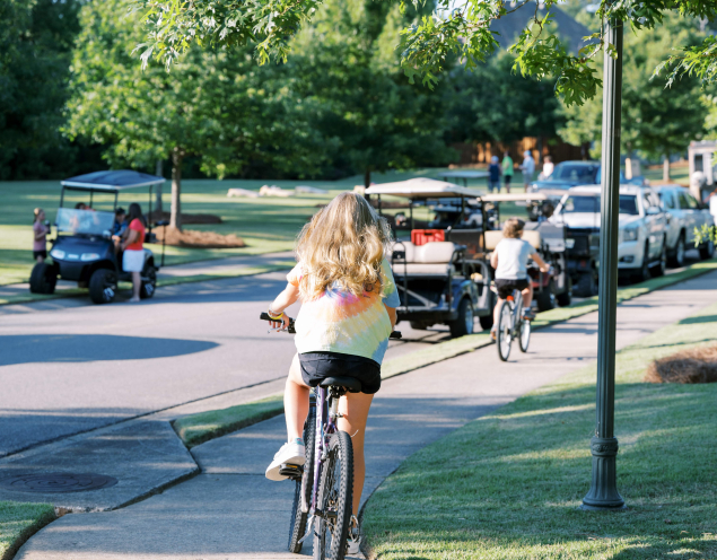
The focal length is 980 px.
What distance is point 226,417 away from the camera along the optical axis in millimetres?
8512

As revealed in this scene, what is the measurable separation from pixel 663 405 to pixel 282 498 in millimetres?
3919

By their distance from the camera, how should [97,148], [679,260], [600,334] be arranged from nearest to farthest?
1. [600,334]
2. [679,260]
3. [97,148]

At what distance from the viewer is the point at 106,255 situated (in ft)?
61.1

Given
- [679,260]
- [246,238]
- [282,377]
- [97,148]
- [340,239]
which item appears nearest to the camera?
[340,239]

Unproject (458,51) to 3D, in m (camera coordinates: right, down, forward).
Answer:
(0.63, -1.44, 6.19)

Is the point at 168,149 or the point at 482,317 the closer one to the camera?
the point at 482,317

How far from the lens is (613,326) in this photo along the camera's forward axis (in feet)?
18.2

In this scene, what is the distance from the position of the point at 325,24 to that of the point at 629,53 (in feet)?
59.4

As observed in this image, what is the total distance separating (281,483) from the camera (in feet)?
21.6

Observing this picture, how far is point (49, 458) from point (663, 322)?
35.2 feet

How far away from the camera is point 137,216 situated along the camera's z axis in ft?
62.0

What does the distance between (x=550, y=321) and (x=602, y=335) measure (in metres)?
10.3

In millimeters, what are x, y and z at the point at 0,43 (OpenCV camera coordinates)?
(-8098, -5352, 22281)

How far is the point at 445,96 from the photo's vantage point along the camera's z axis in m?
42.2

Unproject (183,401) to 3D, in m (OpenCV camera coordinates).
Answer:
(-1.76, 1.22, 9.87)

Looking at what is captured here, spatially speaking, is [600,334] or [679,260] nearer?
[600,334]

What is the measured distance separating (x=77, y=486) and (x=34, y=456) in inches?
43.5

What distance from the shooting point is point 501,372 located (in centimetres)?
1131

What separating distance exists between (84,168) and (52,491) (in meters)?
57.9

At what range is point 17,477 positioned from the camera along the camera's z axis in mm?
6669

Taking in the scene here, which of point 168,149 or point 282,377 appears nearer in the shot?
point 282,377

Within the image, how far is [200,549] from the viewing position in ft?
16.4
